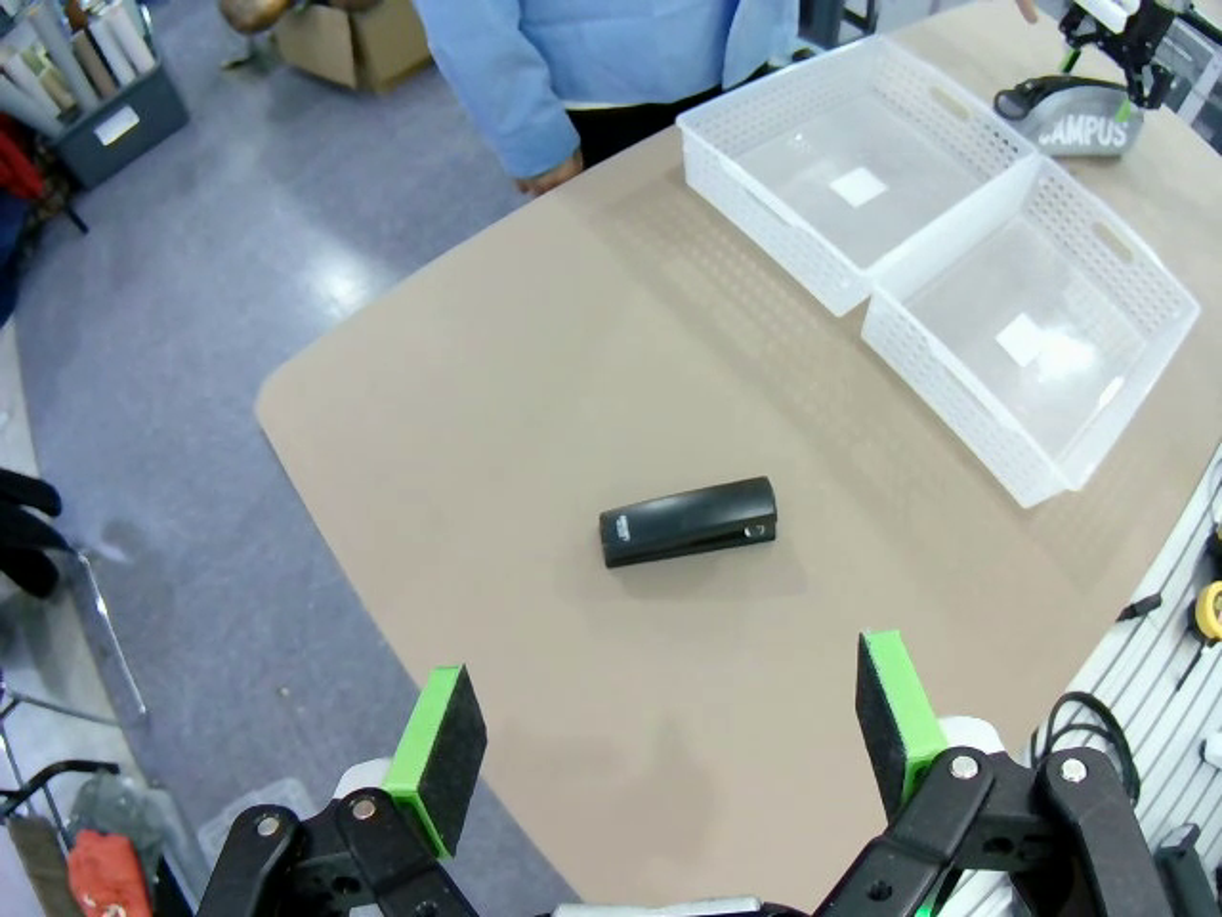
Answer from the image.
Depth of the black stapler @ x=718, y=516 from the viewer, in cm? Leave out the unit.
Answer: 43.3
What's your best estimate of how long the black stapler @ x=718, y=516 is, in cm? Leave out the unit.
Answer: 11.2
